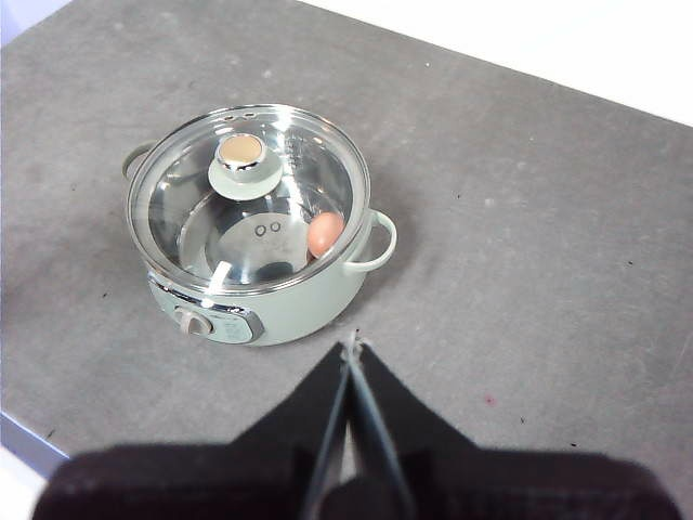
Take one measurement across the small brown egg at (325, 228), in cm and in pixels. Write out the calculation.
Real span: about 4.8 cm
Edges: (308, 246), (339, 215)
Apparent span = sqrt((339 - 308)^2 + (246 - 215)^2) = 44 px
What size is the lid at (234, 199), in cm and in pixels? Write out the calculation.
Real span: about 23.5 cm
Edges: (128, 199), (367, 199)
Apparent span = 367 - 128 = 239 px
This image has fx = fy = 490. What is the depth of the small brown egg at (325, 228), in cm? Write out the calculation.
Depth = focal length * real span / apparent span = 490 * 4.8 / 44 = 53.5 cm
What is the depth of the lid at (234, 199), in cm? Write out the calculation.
Depth = focal length * real span / apparent span = 490 * 23.5 / 239 = 48.2 cm
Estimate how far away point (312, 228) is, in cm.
53.7
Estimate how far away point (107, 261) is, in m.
0.594
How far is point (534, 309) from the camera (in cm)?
56.7
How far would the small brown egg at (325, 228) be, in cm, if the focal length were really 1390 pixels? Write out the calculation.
Depth = focal length * real span / apparent span = 1390 * 4.8 / 44 = 151.6 cm
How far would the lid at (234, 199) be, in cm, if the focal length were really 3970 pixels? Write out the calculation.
Depth = focal length * real span / apparent span = 3970 * 23.5 / 239 = 390.4 cm
